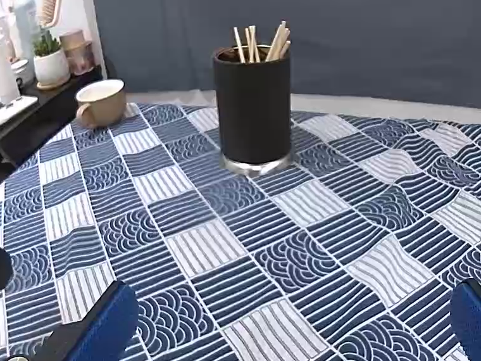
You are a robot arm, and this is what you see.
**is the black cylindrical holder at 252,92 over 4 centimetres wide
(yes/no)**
Yes.

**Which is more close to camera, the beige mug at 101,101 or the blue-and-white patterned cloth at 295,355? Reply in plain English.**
The blue-and-white patterned cloth, it seems.

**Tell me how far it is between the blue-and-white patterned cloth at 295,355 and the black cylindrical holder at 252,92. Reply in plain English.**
Roughly 32.3 centimetres in a straight line.

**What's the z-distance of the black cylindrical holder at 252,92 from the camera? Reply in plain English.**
That's 49.6 centimetres.

